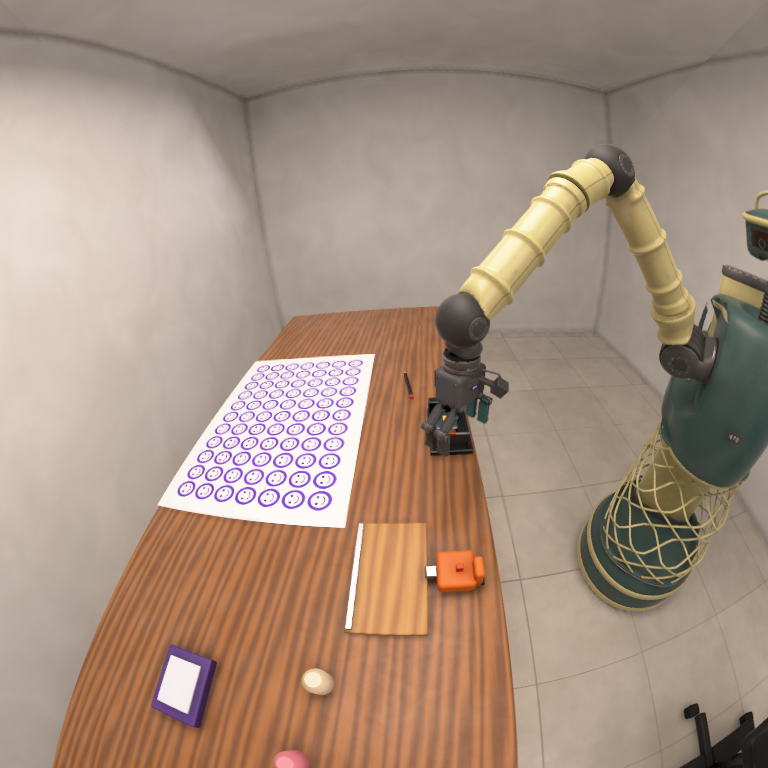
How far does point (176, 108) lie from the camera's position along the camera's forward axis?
3.935 feet

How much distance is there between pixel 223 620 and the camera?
1.360ft

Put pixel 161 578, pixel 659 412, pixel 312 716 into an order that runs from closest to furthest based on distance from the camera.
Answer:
pixel 312 716 → pixel 161 578 → pixel 659 412

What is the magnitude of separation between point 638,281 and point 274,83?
11.087ft

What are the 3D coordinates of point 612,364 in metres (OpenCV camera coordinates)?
(1.975, -0.169, 2.366)

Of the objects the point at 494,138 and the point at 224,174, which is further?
the point at 494,138

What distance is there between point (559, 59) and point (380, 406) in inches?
107.35

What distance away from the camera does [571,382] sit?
2.21 metres

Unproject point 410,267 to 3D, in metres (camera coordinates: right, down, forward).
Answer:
(0.232, -1.021, 2.755)

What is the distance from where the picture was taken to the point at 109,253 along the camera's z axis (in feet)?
3.36

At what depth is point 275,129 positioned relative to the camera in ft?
6.92

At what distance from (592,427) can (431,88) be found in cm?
281.9

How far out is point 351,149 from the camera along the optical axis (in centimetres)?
221.7

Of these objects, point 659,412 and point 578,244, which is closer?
point 659,412

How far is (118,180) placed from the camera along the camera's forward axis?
3.184 ft

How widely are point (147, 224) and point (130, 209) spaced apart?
14.6 centimetres

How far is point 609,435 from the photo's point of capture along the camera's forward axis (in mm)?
1684

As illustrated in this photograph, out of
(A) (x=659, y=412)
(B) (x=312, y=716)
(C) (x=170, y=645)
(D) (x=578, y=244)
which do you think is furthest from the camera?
(D) (x=578, y=244)

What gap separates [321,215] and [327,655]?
2888 millimetres

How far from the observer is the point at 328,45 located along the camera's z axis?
127.8 cm

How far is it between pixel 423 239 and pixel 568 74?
2.03 meters

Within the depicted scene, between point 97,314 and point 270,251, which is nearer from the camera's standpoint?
point 97,314

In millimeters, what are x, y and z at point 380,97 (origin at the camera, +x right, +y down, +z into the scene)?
(-28, -2318, 1951)
